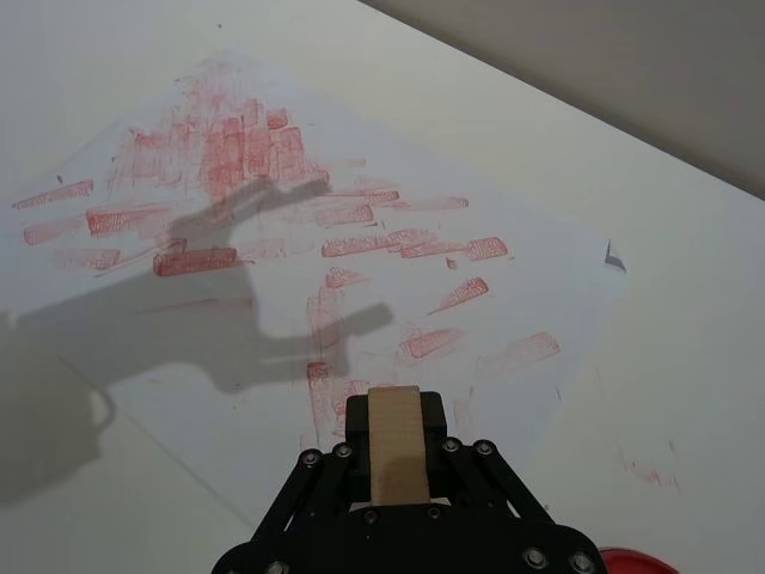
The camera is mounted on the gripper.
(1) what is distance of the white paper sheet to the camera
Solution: approximately 241mm
